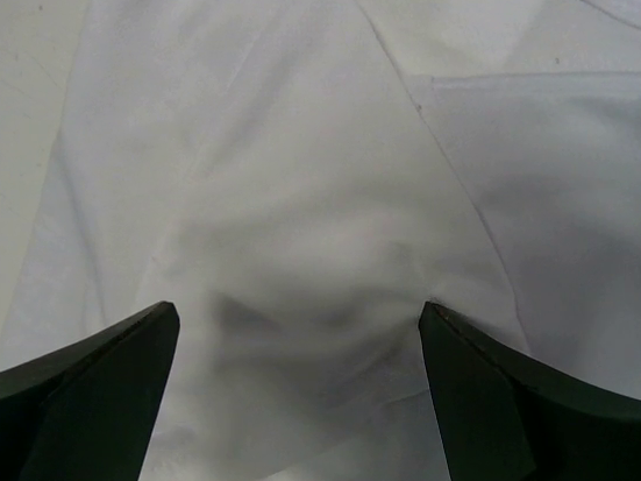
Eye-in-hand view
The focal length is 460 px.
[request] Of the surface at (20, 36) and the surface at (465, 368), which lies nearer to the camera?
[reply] surface at (465, 368)
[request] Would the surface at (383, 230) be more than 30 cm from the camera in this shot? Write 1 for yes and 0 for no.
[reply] 0
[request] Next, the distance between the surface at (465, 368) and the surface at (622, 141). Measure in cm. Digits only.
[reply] 7.7
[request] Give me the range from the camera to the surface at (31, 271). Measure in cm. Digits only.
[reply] 22.6
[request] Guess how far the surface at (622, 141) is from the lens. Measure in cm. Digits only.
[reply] 12.5
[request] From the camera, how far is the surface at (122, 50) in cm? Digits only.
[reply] 18.7
